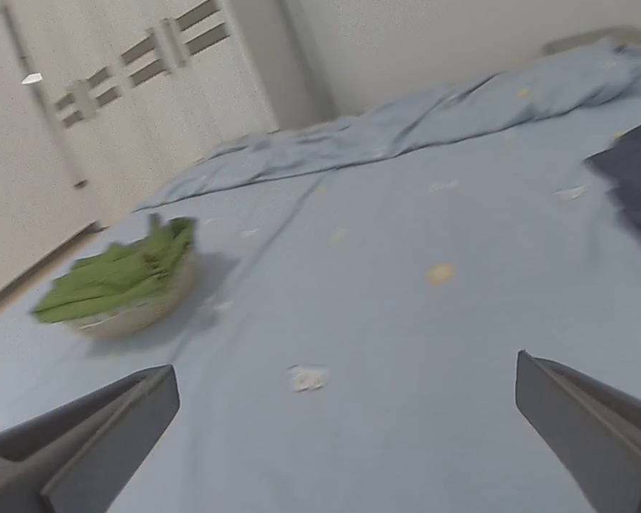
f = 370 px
- which is nearer, the point at x=399, y=373 or the point at x=313, y=299
Return JSON.
- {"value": "point at x=399, y=373"}
- which is nearer, the point at x=254, y=386 or the point at x=200, y=78
Return JSON.
- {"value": "point at x=254, y=386"}
- which is nearer, the point at x=170, y=437 or the point at x=272, y=101
Return JSON.
- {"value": "point at x=170, y=437"}
- For this image, determine the depth of the point at x=425, y=353. Use centimetres. Return JSON.
- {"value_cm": 35.7}
